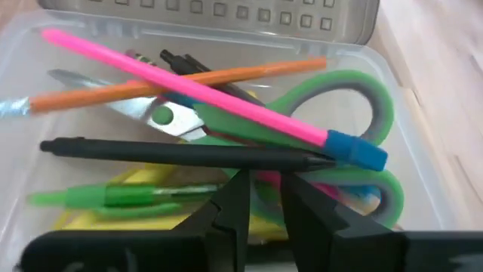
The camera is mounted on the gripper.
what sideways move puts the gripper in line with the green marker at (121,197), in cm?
For the fingers to line up with the green marker at (121,197), the hand should shift 6.5cm to the left.
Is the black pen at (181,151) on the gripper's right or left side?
Aligning the TCP with the black pen at (181,151) requires a shift to the left.
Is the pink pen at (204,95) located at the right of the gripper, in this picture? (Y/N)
N.
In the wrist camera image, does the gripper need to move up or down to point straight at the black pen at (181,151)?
Pointing the TCP at the black pen at (181,151) means moving it in the image up.
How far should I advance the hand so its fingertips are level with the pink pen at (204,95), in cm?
The along-axis distance from the fingertips to the pink pen at (204,95) works out to 1.5cm.
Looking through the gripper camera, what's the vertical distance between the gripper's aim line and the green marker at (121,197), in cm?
In the tool frame, the up-or-down offset from the tool line to the green marker at (121,197) is 0.8cm down.
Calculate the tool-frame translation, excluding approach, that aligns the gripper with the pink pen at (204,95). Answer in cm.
Aligning the claw with the pink pen at (204,95) in the gripper's frame takes 2.8cm to the left and 3.5cm up.
